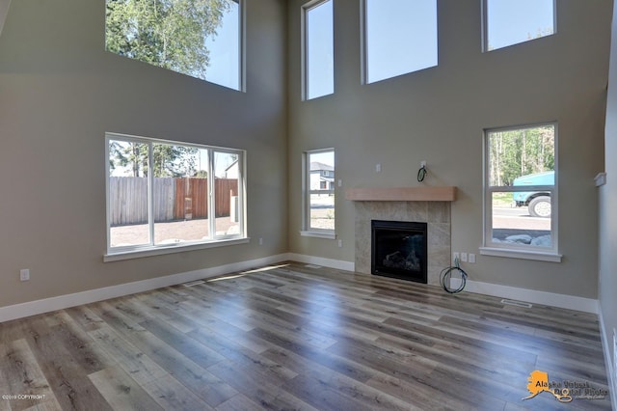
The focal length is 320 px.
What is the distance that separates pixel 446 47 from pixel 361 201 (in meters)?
2.52

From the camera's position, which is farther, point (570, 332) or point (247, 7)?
point (247, 7)

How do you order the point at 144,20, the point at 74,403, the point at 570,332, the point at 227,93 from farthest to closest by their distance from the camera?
1. the point at 227,93
2. the point at 144,20
3. the point at 570,332
4. the point at 74,403

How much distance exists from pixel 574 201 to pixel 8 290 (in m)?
6.21

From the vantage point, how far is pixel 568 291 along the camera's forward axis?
364 cm

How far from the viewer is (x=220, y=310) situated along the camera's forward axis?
360 centimetres

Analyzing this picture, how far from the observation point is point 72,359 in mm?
2541

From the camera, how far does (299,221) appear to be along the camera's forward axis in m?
6.28

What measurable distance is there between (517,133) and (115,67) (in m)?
5.16

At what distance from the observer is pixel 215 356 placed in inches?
102

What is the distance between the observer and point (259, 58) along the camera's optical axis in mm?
5848

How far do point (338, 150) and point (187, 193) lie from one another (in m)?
2.62

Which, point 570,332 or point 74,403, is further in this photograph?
point 570,332

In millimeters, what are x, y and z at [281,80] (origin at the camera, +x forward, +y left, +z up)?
(6254, 535, 2429)

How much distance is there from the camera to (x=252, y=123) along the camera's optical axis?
5.76 m

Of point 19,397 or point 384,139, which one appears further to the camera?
point 384,139

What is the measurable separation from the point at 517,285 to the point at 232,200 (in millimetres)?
4365

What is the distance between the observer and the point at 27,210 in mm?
3486

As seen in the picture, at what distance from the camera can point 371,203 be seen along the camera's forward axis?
527 cm

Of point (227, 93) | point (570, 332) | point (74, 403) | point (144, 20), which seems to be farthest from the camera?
point (227, 93)

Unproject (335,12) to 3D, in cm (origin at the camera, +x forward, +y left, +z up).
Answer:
(562, -48, 338)

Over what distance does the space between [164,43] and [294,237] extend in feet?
12.8

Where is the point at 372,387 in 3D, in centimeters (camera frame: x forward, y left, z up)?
(216, -43, -122)
